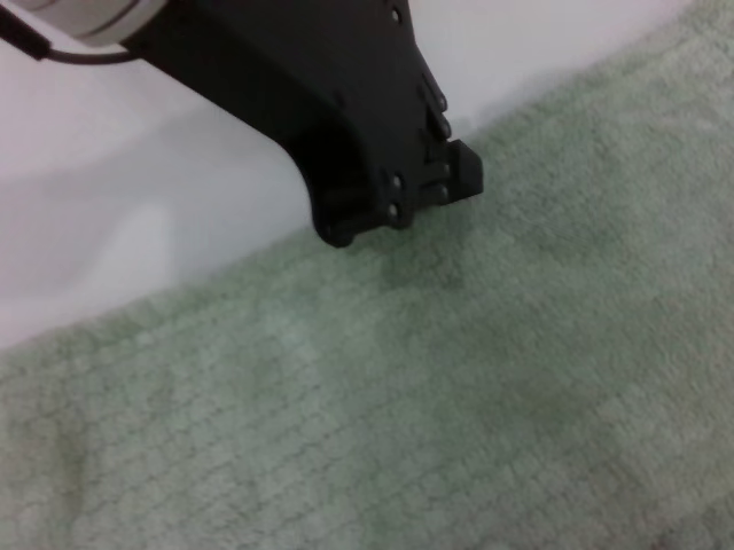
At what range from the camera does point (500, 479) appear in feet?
0.708

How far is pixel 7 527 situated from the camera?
0.708 feet

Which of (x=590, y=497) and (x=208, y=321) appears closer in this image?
(x=590, y=497)

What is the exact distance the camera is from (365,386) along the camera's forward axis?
23.2 cm

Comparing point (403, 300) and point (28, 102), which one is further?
point (28, 102)

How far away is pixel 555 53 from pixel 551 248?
9.8cm

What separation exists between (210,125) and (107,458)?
0.140 meters

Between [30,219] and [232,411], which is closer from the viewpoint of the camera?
[232,411]

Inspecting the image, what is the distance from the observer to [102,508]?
0.718 feet

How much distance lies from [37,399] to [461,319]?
14.6 cm

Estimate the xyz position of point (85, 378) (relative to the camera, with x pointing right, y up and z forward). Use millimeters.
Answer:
(-99, -35, 239)

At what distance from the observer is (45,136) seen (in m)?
0.295

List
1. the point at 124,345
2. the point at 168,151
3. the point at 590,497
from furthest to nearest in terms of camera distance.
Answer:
1. the point at 168,151
2. the point at 124,345
3. the point at 590,497

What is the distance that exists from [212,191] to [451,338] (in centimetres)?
11.2

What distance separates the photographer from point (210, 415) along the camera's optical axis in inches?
9.10

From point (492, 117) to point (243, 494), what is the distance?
17.4 cm

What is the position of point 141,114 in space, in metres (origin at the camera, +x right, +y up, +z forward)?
(-0.099, 0.069, 0.298)

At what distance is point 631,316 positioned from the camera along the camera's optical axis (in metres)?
0.238

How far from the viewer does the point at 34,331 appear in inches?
9.84

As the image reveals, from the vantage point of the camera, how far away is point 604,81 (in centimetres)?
28.9

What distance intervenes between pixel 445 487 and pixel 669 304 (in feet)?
0.326

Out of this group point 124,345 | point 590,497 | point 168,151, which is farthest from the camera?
point 168,151

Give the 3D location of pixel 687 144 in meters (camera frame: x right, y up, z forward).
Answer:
(0.121, 0.051, 0.271)
